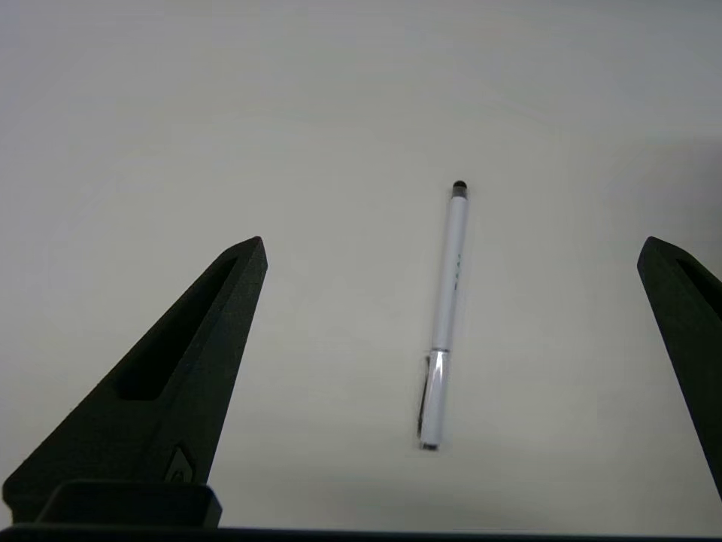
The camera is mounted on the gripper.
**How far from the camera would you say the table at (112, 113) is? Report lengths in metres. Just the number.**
0.341

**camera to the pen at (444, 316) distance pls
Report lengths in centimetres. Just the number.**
27.0

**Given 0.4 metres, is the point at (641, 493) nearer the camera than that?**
yes

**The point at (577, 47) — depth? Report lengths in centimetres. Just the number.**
31.6

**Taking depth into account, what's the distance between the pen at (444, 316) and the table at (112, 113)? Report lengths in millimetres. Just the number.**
259

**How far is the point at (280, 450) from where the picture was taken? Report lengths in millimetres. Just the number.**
256

